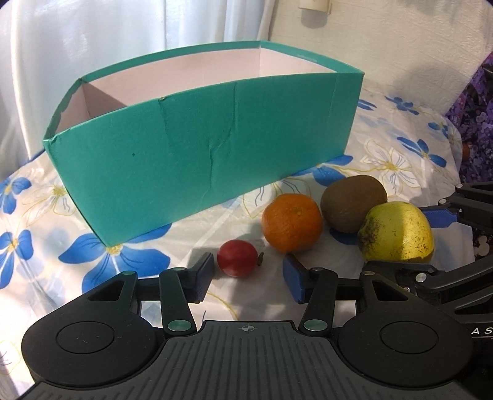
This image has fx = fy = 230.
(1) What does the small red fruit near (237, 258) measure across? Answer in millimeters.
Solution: Probably around 28 mm.
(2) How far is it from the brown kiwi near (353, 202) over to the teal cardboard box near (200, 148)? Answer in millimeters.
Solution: Just about 119 mm.
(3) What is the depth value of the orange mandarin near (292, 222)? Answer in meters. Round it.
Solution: The camera is 0.15 m from the orange mandarin near (292, 222).
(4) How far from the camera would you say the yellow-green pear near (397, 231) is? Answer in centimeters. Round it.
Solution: Maybe 13 cm.
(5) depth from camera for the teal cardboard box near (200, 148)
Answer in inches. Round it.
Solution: About 6 in from the camera.
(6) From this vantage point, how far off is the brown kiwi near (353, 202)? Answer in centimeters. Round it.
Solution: About 16 cm from the camera.
